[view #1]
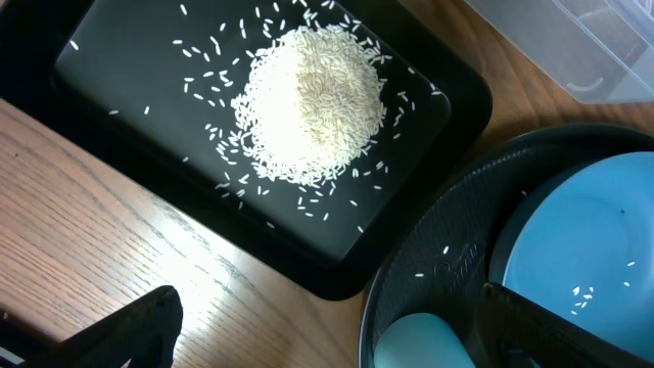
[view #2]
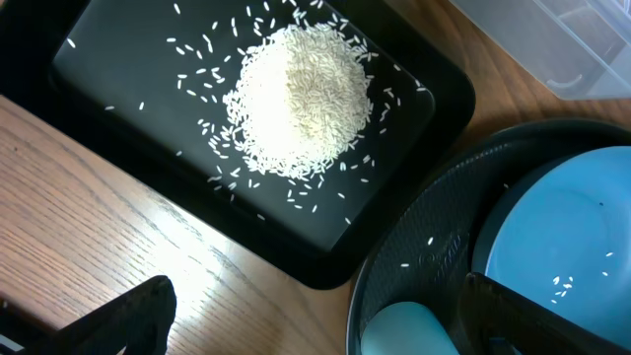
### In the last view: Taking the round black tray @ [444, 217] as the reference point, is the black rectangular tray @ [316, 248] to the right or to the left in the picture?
left

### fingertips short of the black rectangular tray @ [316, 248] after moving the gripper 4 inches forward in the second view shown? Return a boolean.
true

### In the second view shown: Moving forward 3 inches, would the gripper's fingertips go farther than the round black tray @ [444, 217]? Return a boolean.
false

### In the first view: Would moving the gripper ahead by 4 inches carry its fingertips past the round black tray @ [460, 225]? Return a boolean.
false

